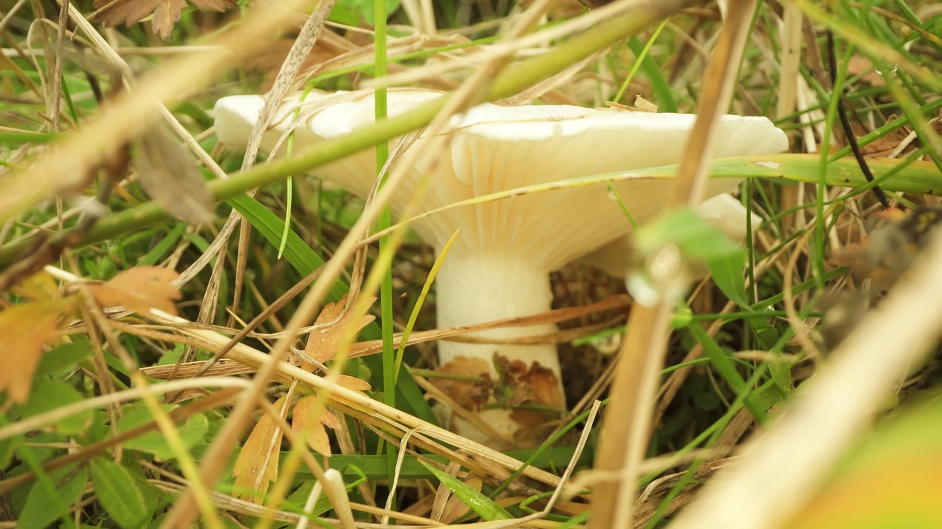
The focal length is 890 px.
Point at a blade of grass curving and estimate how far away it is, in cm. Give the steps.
Pixel: (336, 293)
Endpoints: (245, 195), (435, 423)
Apparent size = √((435 - 245)² + (423 - 195)²) = 297 px
Actual size ≈ 4.3 cm
Distance from the camera = focal length · actual size / apparent size = 890 · 4.3 / 297 = 12.9 cm
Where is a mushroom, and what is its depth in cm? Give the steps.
Pixel: (522, 220)
Endpoints: (221, 140), (781, 150)
Apparent size = √((781 - 221)² + (150 - 140)²) = 560 px
Actual size ≈ 8.6 cm
Distance from the camera = focal length · actual size / apparent size = 890 · 8.6 / 560 = 13.7 cm
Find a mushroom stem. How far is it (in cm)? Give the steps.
Pixel: (492, 303)
Endpoints: (484, 254), (518, 444)
Apparent size = √((518 - 484)² + (444 - 254)²) = 193 px
Actual size ≈ 3.3 cm
Distance from the camera = focal length · actual size / apparent size = 890 · 3.3 / 193 = 15.2 cm
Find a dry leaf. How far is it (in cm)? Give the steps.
Pixel: (258, 458)
Endpoints: (246, 499), (278, 399)
Apparent size = √((278 - 246)² + (499 - 399)²) = 105 px
Actual size ≈ 1.2 cm
Distance from the camera = focal length · actual size / apparent size = 890 · 1.2 / 105 = 10.2 cm
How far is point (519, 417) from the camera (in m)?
0.148
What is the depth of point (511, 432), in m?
0.149
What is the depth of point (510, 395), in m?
0.148
